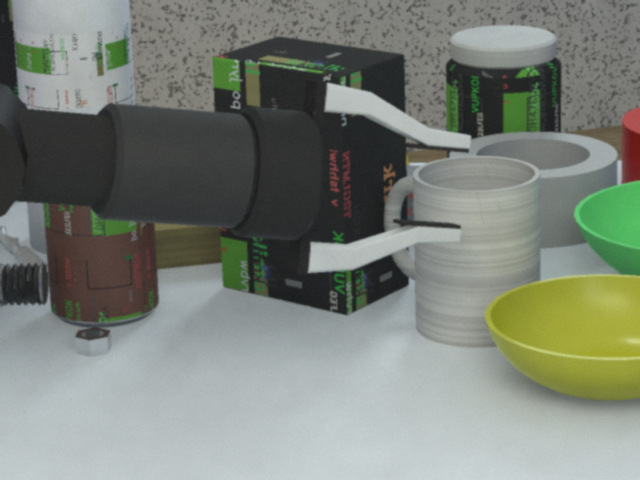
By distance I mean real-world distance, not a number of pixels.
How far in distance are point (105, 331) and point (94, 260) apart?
4.6 centimetres

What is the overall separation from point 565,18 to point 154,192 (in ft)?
11.609

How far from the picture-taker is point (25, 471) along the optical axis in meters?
1.149

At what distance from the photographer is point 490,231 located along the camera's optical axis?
127.4cm

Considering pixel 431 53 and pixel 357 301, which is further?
pixel 431 53

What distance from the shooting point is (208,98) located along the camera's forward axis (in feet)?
14.457

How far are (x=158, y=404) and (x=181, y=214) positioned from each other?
0.405 ft

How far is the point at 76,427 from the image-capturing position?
1.202m

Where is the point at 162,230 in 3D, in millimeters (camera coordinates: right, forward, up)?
(-101, 1440, 6)

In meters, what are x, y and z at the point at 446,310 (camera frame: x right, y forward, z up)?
(0.073, 1.295, -0.041)

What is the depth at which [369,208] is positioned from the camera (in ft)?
4.440

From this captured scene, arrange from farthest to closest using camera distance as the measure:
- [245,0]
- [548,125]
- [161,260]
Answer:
[245,0] > [548,125] > [161,260]

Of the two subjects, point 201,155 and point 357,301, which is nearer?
point 201,155

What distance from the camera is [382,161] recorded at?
53.39 inches

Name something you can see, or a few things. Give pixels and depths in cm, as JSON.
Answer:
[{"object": "jar", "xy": [503, 81], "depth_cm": 155.4}]

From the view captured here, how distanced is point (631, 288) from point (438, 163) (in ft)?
0.448

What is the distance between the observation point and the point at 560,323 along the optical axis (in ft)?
4.212

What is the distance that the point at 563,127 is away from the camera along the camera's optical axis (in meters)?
4.682
